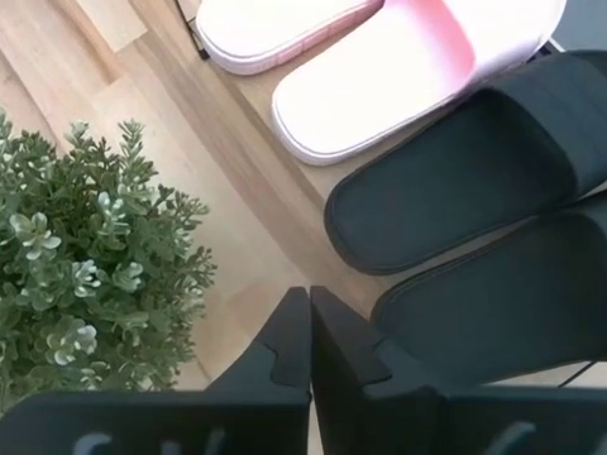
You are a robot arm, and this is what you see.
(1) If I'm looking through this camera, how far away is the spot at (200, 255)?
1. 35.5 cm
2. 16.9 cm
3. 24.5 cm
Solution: 3
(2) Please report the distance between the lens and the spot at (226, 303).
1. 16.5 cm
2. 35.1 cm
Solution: 2
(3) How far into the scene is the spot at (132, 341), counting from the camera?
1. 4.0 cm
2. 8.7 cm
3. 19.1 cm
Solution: 3
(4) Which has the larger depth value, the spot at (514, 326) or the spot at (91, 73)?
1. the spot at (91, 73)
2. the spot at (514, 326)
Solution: 1
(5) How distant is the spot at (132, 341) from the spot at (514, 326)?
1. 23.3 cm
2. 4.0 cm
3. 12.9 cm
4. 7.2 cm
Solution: 1
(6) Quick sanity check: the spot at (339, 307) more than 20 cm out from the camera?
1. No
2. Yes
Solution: 1
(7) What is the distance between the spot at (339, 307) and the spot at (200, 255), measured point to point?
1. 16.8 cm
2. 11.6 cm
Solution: 1
